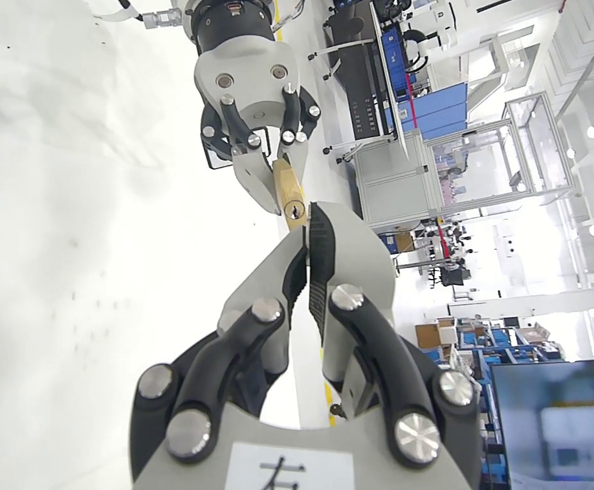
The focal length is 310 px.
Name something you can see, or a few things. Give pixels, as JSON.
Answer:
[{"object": "lock", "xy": [288, 188]}]

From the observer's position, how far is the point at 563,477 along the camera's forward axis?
5.541 feet

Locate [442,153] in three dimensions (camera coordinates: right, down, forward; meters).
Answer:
(1.537, -0.958, 3.149)

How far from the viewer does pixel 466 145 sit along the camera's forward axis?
3.056 m

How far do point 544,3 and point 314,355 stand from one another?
22.915 feet

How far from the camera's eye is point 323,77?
3.379 meters

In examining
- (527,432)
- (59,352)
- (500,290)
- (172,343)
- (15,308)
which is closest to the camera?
(15,308)

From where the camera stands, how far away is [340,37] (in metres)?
3.681

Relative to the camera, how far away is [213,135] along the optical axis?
232 mm

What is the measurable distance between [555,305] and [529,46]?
5.055 meters

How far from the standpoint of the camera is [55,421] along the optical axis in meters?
0.250

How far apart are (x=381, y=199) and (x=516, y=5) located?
200.72 inches

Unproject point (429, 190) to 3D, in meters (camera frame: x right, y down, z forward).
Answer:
(1.318, -0.544, 3.011)

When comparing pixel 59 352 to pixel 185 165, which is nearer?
pixel 59 352

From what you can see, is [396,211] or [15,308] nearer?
[15,308]

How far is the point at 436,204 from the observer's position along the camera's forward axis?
2.987 metres

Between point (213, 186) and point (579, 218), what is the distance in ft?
24.463

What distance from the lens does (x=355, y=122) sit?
2973mm
